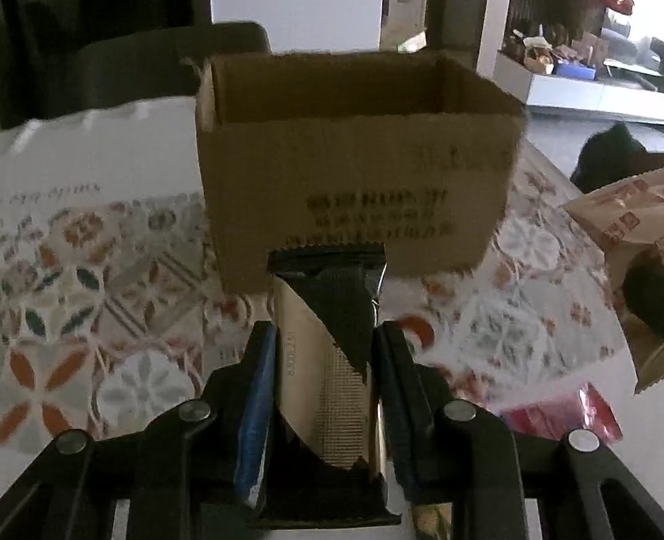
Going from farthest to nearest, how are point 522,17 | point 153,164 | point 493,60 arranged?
point 493,60 → point 522,17 → point 153,164

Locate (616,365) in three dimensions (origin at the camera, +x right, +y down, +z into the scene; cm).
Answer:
(23.7, 8.6, 28.5)

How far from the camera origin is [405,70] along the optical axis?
1.159ft

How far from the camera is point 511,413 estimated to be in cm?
25.6

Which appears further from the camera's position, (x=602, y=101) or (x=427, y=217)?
(x=602, y=101)

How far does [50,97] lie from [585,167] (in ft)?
5.613

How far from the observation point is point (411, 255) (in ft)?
1.083

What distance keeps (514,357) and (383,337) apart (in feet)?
0.742

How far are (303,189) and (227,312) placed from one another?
0.395 ft

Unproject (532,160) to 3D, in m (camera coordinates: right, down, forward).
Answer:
(0.275, -0.144, 0.508)

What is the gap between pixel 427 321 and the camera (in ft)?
1.049

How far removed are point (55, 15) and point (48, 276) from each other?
4.419ft

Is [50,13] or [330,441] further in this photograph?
[50,13]

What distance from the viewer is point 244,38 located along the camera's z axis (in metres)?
0.621

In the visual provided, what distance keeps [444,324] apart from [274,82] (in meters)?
0.251

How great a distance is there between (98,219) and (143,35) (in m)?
0.403

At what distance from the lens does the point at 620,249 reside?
0.135 meters

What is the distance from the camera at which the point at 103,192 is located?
1.392 feet

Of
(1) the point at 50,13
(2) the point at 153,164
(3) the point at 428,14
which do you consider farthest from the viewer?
(3) the point at 428,14

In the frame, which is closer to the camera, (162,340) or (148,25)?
(162,340)

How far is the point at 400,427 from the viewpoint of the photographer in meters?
0.082

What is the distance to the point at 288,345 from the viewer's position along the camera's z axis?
0.119 m

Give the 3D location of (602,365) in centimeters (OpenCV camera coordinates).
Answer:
(22.2, 8.4, 28.6)
